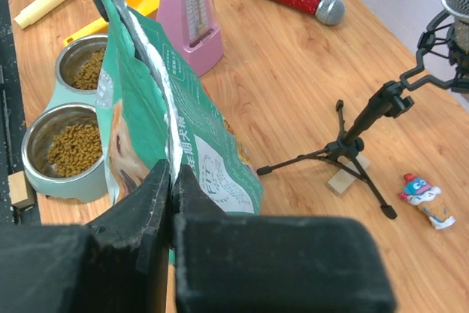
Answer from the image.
From where the picture was taken, the teal bag at (161, 120) is about 15.7 cm away.
